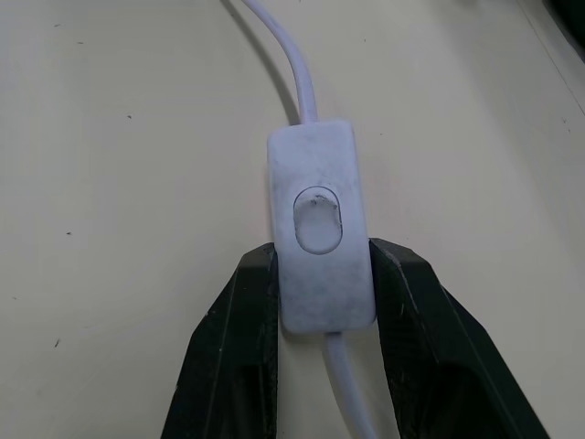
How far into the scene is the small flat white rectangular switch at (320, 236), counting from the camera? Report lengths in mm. approx. 89 mm
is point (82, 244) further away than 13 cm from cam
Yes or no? no
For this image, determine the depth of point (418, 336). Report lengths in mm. approx. 64 mm
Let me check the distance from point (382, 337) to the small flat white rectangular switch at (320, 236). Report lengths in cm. approx. 2.7 cm
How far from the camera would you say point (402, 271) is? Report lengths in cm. approx. 7.3 cm
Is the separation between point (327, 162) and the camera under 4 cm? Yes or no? no
